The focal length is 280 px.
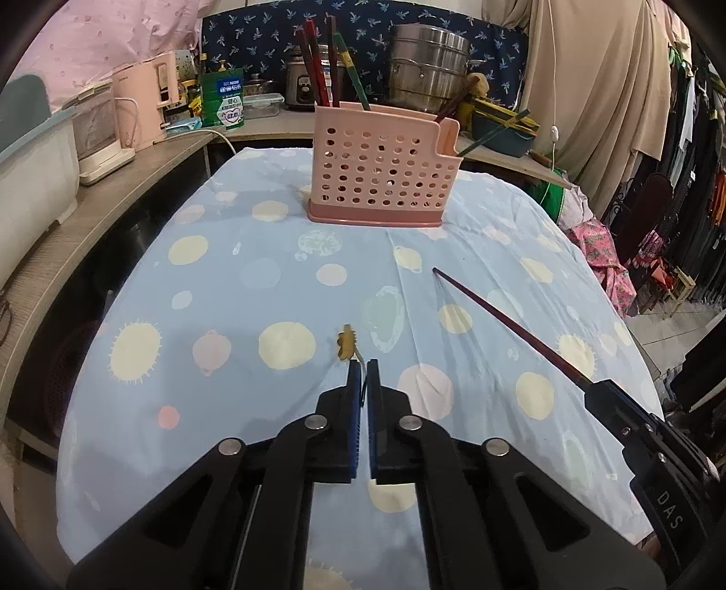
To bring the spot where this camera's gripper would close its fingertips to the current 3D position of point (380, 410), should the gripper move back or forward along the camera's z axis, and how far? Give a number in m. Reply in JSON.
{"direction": "back", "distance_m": 0.040}

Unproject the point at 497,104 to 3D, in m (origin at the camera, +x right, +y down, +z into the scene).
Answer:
(0.512, -0.728, 0.798)

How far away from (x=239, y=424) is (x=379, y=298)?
0.165 m

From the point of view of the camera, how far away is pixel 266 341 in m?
0.215

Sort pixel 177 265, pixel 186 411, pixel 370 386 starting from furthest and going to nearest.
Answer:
pixel 177 265 > pixel 186 411 > pixel 370 386

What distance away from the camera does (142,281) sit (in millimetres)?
236

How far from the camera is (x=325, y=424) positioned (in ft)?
0.251

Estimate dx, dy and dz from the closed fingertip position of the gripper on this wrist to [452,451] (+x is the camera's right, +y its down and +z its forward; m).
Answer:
(0.025, 0.008, -0.065)

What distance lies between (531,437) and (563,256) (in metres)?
0.336

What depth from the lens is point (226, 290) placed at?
0.244 meters

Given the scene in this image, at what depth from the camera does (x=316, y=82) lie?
0.699 feet

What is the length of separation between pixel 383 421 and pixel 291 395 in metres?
0.123

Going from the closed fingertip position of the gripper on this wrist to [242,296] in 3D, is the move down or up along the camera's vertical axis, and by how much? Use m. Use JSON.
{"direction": "up", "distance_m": 0.033}

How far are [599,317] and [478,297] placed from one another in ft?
0.711

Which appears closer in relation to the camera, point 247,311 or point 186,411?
point 186,411

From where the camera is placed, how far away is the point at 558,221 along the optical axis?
0.816 metres

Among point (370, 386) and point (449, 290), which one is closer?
point (370, 386)

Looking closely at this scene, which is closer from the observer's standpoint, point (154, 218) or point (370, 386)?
point (370, 386)

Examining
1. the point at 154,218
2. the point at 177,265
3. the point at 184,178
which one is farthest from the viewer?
the point at 184,178

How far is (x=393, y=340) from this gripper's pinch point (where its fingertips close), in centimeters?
10.6

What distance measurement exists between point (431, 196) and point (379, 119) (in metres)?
0.127

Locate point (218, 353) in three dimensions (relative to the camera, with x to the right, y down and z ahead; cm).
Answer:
(-11.7, 4.7, 19.9)

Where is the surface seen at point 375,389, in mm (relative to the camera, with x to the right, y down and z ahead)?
(4, 37, 105)

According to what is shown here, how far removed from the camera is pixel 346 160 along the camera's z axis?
0.938ft

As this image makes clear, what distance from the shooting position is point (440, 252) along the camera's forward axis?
32.5cm

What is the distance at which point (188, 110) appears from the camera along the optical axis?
2.076 ft

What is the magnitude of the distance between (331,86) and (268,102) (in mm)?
655
